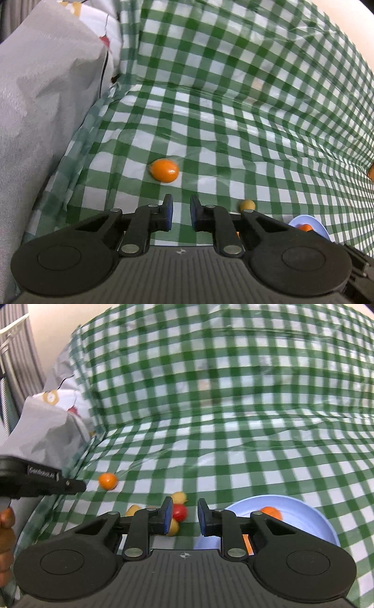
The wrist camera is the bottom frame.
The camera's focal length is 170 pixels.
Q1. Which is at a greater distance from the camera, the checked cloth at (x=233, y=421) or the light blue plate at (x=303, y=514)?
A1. The checked cloth.

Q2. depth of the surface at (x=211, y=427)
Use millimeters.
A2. Approx. 424 mm.

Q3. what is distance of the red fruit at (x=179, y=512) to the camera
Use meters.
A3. Approx. 0.250 m.

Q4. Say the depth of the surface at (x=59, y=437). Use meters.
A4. Approx. 0.355 m.

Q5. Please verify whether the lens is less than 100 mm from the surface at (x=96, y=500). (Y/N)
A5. N.

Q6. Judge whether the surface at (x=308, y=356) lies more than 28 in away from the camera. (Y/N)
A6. N.

